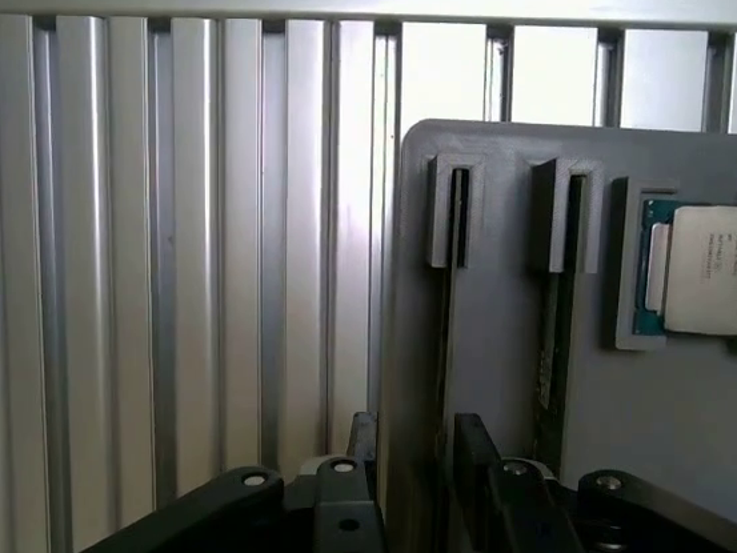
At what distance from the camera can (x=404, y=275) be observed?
186 millimetres

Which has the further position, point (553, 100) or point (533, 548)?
point (553, 100)

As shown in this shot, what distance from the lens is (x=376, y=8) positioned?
18.4 cm

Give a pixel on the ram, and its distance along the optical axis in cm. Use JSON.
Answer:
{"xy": [445, 367], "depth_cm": 18.2}

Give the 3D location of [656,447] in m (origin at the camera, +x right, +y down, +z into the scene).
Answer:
(0.105, 0.062, 0.187)

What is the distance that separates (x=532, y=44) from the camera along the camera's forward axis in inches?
7.28

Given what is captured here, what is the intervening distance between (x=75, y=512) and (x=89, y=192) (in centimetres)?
11.9

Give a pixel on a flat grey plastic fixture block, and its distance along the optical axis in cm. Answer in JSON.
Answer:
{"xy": [509, 353], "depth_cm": 18.5}

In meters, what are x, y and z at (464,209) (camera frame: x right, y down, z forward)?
(0.029, -0.020, 0.160)

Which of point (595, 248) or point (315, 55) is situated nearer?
point (595, 248)

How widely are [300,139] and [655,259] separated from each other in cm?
12.7

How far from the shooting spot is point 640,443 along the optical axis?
0.614ft

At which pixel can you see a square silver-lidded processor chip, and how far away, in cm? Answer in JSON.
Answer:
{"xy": [721, 263], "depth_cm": 16.8}

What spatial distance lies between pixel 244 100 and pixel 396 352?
0.345ft

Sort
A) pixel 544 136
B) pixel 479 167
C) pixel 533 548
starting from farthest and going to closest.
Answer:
1. pixel 544 136
2. pixel 479 167
3. pixel 533 548

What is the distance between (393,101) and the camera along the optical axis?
188 millimetres

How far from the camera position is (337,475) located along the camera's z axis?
106mm

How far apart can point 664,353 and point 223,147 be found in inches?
6.86

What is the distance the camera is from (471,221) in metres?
0.160

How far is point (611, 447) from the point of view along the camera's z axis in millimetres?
187
